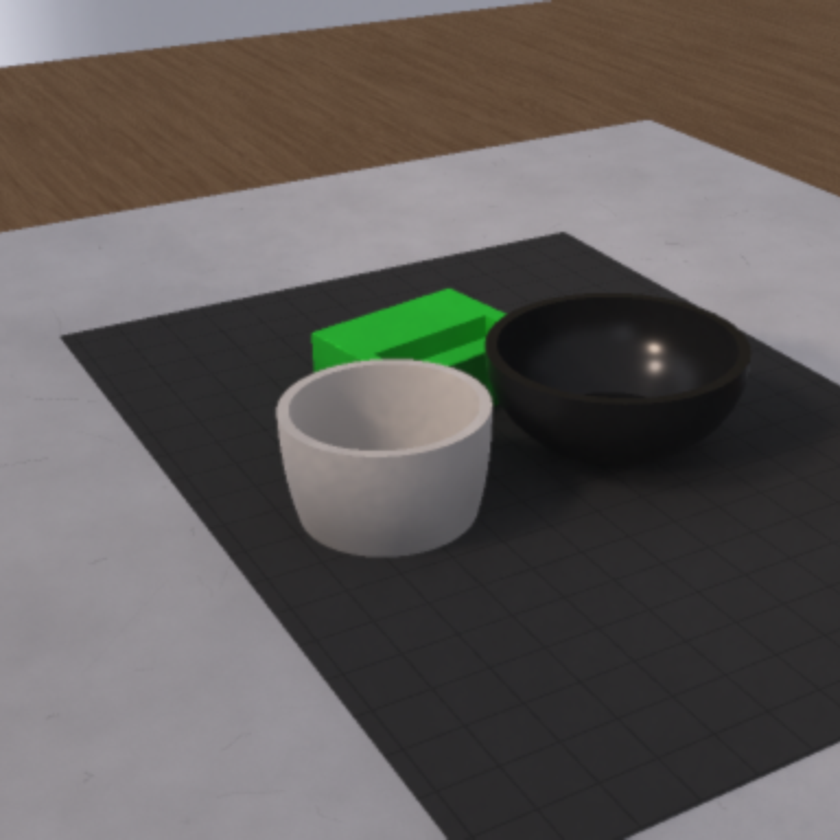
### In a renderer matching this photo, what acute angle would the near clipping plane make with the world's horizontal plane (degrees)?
62

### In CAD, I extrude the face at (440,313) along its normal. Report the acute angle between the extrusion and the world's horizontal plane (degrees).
90

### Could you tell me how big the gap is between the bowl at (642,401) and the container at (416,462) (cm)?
1.0

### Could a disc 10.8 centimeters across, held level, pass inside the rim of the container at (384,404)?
no

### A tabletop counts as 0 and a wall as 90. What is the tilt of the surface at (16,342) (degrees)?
0

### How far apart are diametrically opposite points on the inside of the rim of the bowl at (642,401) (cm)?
9.0

